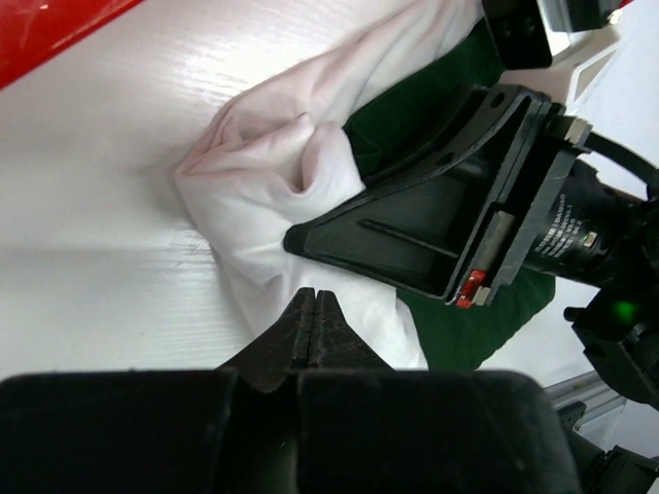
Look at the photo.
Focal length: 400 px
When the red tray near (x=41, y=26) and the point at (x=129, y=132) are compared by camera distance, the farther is the point at (x=129, y=132).
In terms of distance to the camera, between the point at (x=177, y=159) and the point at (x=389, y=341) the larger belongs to the point at (x=389, y=341).
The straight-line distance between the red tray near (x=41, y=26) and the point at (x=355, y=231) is 13 cm.
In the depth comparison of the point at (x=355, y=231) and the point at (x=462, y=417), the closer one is the point at (x=462, y=417).
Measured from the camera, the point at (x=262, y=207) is 16 cm away.
